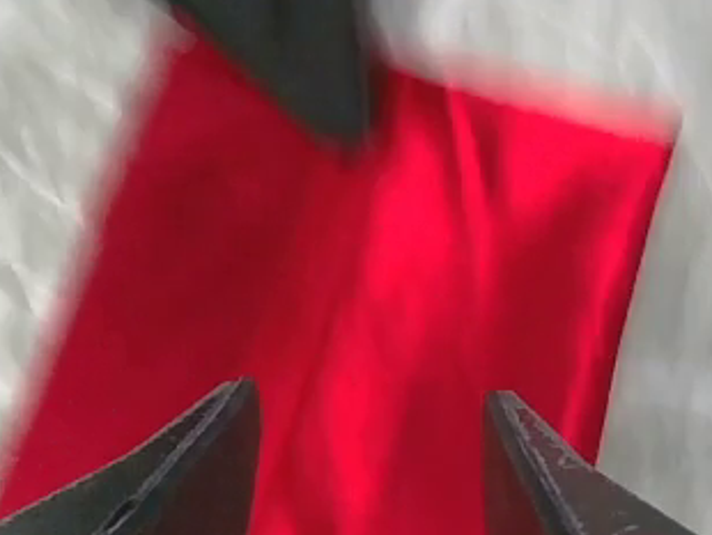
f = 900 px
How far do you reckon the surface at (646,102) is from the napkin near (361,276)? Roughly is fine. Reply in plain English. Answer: That's roughly 105 mm.
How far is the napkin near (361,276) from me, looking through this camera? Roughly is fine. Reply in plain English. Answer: About 270 mm.
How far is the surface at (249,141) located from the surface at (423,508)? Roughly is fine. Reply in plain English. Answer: They're about 124 mm apart.
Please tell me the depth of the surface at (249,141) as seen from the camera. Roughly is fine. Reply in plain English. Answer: 284 mm, roughly.
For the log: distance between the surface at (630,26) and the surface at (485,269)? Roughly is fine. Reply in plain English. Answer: The distance is about 94 mm.
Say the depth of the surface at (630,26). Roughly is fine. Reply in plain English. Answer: It's roughly 287 mm from the lens.
